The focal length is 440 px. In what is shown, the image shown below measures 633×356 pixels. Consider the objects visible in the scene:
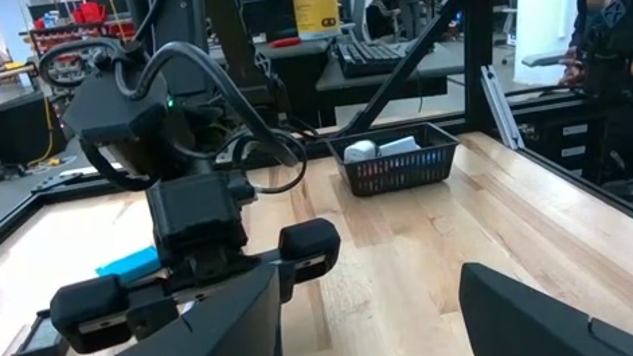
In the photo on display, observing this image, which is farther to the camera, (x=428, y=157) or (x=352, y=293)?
(x=428, y=157)

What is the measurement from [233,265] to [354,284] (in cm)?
13.6

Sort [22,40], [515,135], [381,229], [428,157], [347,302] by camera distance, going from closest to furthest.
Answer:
1. [347,302]
2. [381,229]
3. [428,157]
4. [515,135]
5. [22,40]

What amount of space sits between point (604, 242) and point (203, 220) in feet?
1.18

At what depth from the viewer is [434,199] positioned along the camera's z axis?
1.715ft

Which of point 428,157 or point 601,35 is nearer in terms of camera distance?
point 428,157

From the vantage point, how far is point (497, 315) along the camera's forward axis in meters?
0.08

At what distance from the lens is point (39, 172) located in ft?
11.86

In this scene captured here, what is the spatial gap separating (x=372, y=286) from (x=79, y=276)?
1.050ft

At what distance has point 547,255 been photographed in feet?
1.25

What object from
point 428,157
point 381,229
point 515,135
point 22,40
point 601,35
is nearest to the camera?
point 381,229

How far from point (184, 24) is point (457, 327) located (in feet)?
1.10

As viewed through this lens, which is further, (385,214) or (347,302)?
(385,214)

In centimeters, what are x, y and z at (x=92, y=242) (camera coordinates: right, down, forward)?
(-28.0, 8.1, 54.9)

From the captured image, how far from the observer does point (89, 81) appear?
0.958ft

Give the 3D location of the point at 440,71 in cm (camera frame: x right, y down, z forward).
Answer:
(27.4, -23.3, 96.5)

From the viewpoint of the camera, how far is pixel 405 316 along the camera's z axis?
1.106 ft

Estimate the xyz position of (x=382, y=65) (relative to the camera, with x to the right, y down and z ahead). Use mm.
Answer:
(146, -247, 970)

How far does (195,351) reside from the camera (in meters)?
0.06

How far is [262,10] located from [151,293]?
102.2cm

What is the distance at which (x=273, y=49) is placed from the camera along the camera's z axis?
3.410ft

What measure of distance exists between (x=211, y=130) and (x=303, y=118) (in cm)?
68.8

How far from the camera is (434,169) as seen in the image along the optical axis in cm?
54.9
